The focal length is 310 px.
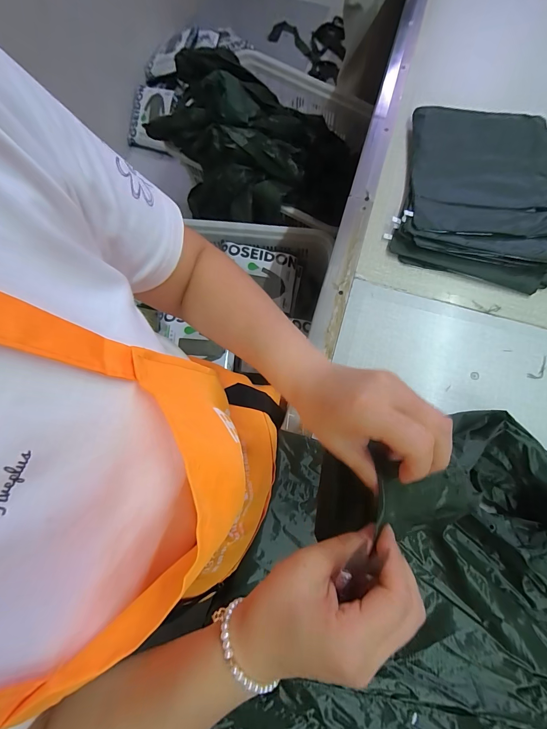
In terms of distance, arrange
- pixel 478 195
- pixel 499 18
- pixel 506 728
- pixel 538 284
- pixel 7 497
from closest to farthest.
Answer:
pixel 7 497 < pixel 506 728 < pixel 538 284 < pixel 478 195 < pixel 499 18

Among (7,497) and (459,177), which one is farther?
(459,177)

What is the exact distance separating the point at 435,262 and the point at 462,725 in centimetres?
66.4

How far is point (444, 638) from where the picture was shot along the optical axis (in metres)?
0.364

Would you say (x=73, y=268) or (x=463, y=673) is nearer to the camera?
(x=73, y=268)

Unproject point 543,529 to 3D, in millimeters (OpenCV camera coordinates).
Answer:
(354, 214, 350)

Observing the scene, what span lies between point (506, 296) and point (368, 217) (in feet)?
0.952

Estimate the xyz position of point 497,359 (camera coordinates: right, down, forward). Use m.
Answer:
(0.386, -0.008, 0.481)

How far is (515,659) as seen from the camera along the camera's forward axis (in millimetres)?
337

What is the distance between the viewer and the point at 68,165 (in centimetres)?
18.4

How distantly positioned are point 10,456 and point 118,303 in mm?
97

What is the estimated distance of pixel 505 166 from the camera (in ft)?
1.898

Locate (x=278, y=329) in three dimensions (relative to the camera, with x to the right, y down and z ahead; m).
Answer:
(0.009, -0.030, 0.275)

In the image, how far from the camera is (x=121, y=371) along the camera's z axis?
184 mm

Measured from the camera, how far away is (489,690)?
34.2 cm

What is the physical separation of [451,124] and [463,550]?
2.592 ft

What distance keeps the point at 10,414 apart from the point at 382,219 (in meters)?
0.602

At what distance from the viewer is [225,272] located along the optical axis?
308 mm

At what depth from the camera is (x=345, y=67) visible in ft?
4.132

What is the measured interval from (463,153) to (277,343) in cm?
65.1

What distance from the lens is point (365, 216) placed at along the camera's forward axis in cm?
57.8

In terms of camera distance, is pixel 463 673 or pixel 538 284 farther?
pixel 538 284

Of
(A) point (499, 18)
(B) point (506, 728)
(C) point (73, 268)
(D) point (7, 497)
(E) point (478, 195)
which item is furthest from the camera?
(A) point (499, 18)
